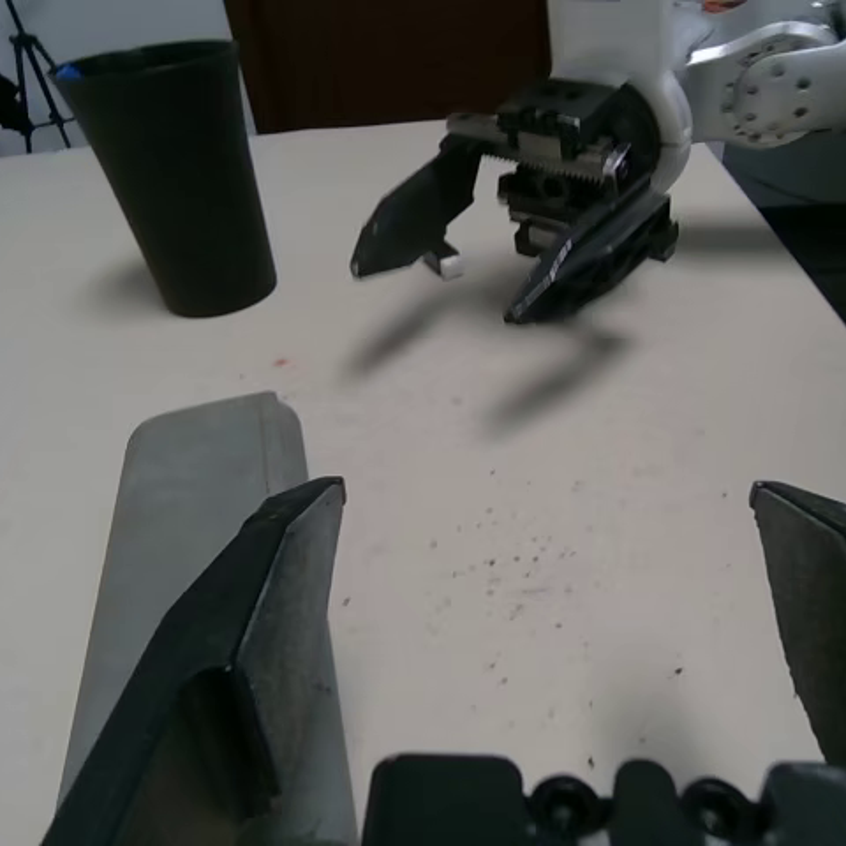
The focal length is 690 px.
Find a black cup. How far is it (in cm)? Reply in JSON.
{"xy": [159, 113], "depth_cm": 28.6}
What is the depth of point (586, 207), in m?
0.27
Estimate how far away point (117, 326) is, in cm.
35.2
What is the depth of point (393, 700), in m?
0.17
